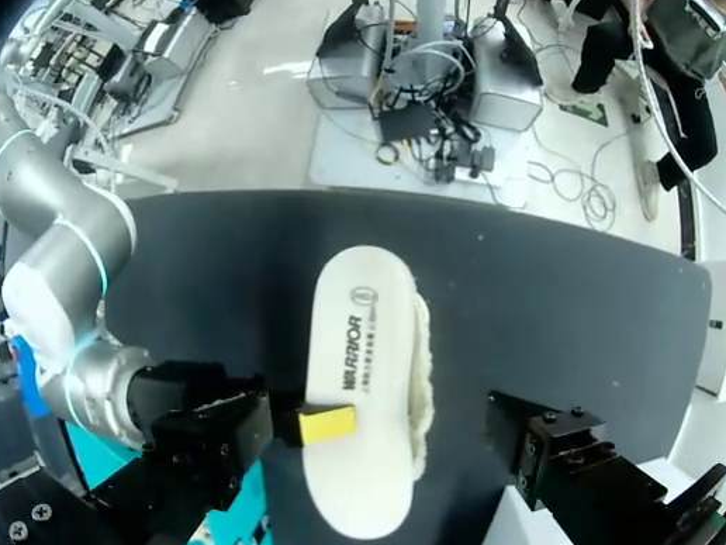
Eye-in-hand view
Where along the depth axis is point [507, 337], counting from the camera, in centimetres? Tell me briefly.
Approximately 32.7 cm.

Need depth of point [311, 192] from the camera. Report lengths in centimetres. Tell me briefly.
Point [311, 192] sits about 37.3 cm away.

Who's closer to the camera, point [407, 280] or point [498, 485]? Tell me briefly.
Pretty sure it's point [407, 280].

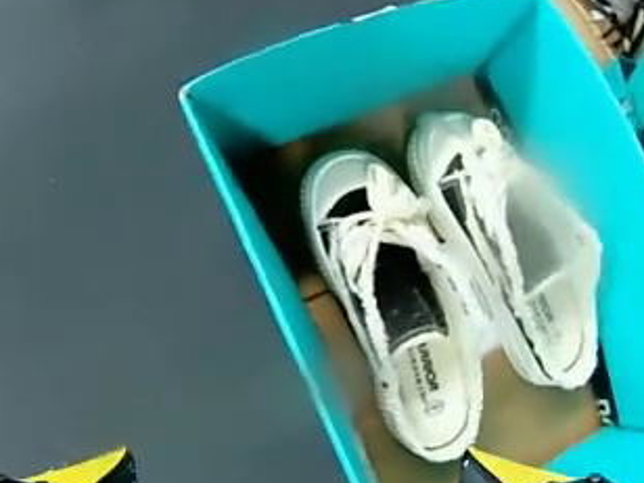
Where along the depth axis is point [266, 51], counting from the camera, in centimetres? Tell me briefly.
Approximately 24.8 cm.

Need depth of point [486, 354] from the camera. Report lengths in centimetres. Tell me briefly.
Point [486, 354] sits about 37.4 cm away.

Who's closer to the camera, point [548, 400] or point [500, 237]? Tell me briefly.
Pretty sure it's point [500, 237].

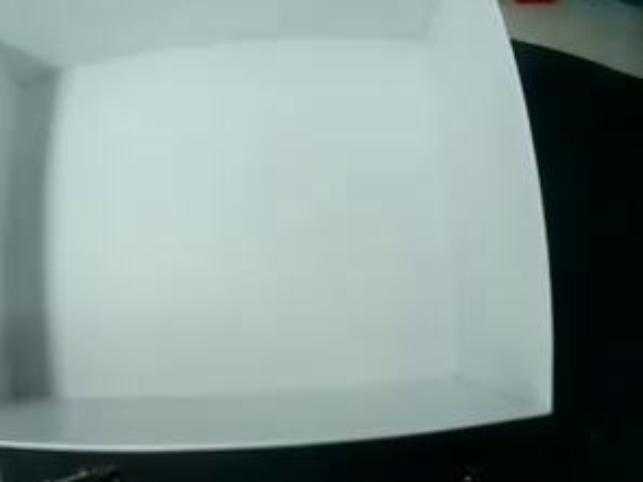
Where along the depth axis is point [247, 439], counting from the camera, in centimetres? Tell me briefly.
Approximately 20.4 cm.

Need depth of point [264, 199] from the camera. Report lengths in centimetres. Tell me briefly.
Point [264, 199] sits about 35.0 cm away.

